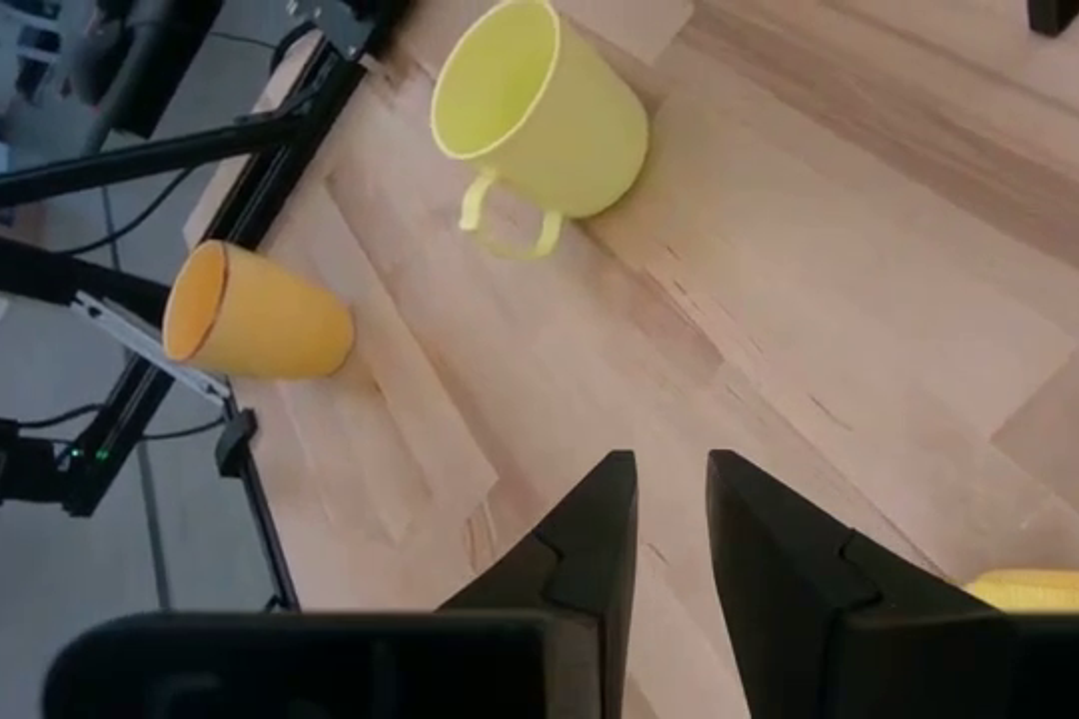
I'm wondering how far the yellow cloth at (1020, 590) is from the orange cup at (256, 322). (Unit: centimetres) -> About 44.3 centimetres.
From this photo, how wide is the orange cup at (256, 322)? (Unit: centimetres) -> About 7.8 centimetres.
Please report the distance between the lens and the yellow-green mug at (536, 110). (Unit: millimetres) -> About 295 millimetres.
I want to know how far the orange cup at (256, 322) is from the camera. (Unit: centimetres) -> About 42.9 centimetres.
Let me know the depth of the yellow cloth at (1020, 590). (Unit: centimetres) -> About 21.2 centimetres.
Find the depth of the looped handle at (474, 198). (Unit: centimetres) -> About 32.0 centimetres.
